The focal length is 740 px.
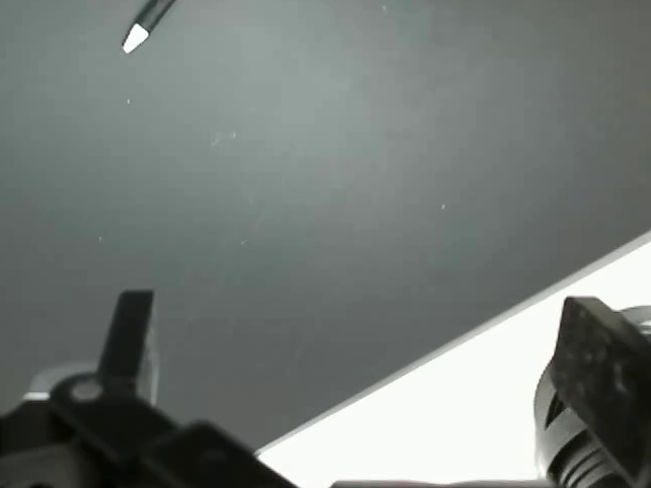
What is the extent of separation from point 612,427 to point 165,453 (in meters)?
0.092

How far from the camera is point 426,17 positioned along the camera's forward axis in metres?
0.562

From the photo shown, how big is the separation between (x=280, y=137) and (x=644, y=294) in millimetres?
397

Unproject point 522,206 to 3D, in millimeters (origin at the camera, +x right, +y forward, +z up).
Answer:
(163, 655, 32)

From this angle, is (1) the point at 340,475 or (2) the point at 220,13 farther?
(1) the point at 340,475

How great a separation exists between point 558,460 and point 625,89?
350 millimetres

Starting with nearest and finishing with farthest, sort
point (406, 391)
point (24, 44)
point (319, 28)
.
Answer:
point (24, 44) < point (319, 28) < point (406, 391)

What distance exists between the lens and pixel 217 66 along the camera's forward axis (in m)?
0.533

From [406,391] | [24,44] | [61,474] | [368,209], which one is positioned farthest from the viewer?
[406,391]

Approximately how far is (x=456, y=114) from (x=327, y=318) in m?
0.201

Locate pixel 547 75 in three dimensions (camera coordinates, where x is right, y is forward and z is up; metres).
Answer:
(0.171, 0.610, 0.132)

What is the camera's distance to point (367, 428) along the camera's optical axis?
720 mm

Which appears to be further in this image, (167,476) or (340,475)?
(340,475)

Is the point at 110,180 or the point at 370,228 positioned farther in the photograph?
the point at 370,228

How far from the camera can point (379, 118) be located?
0.587 m

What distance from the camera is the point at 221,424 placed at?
675 millimetres

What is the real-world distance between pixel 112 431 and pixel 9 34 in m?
0.454

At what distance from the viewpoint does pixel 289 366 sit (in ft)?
2.184

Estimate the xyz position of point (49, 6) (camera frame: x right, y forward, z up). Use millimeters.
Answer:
(-187, 481, 161)

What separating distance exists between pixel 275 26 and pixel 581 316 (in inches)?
16.55

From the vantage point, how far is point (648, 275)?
2.421ft

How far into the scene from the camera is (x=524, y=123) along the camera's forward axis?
622 mm

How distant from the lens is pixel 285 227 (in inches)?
23.85
